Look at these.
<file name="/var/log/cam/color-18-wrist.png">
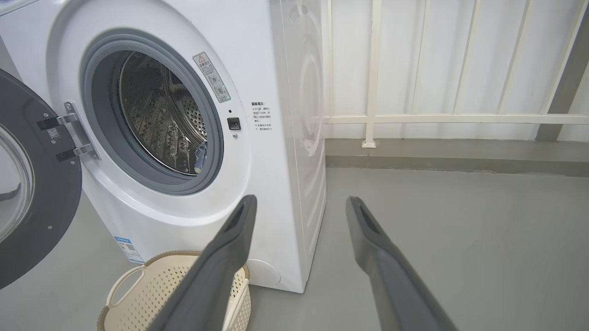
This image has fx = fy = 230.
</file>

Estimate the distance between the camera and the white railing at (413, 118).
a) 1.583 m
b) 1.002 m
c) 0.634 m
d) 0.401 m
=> b) 1.002 m
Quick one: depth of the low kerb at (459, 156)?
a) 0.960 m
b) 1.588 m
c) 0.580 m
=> a) 0.960 m
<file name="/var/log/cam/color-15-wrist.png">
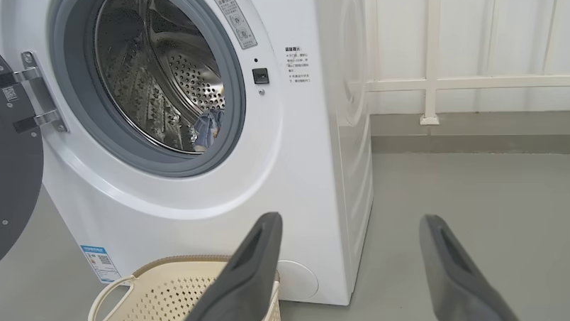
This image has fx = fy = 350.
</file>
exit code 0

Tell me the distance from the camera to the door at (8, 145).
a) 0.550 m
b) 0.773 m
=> a) 0.550 m
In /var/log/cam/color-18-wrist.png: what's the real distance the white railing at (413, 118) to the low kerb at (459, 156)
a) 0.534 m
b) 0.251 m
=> b) 0.251 m
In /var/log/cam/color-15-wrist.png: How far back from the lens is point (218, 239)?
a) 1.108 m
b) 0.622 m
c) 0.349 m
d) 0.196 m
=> b) 0.622 m
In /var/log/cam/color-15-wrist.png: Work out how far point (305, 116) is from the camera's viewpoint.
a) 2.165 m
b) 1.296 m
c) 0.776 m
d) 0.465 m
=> d) 0.465 m
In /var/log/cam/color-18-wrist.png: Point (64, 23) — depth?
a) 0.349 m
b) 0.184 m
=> a) 0.349 m
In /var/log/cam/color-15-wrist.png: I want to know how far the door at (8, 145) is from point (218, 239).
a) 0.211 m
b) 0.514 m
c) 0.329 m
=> c) 0.329 m
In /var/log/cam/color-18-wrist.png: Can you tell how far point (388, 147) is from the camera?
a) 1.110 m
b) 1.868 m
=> a) 1.110 m
